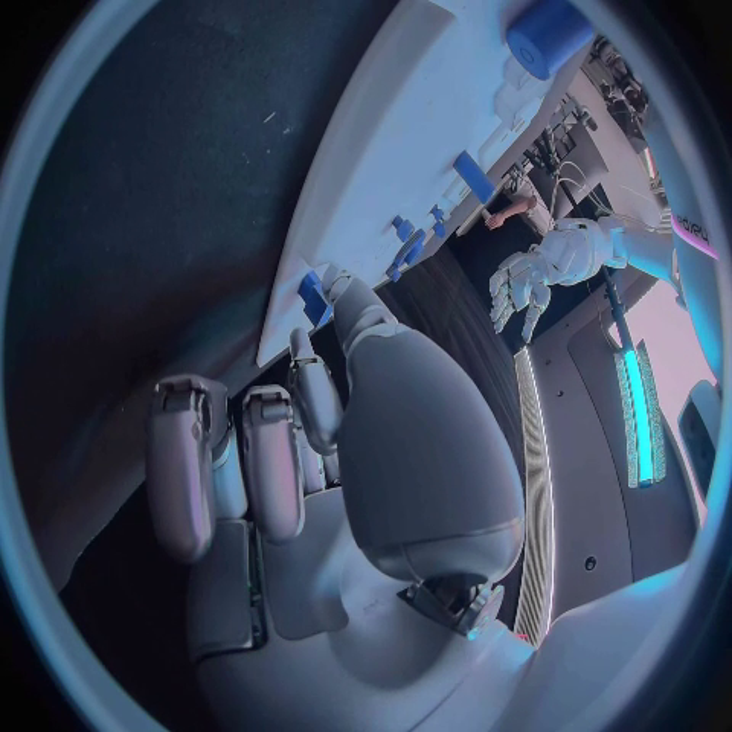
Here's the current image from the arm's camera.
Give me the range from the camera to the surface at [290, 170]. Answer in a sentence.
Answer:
Its depth is about 6cm.
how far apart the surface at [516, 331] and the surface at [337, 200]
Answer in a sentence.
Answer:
That's roughly 292cm.
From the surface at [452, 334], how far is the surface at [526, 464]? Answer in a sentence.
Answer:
My estimate is 112cm.
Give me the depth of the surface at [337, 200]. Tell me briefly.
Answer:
Roughly 8cm from the viewpoint.
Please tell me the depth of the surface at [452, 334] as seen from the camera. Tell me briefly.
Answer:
Maybe 121cm.
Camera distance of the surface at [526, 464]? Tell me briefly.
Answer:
Roughly 128cm.
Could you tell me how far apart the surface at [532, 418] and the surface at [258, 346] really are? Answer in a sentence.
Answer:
My estimate is 221cm.
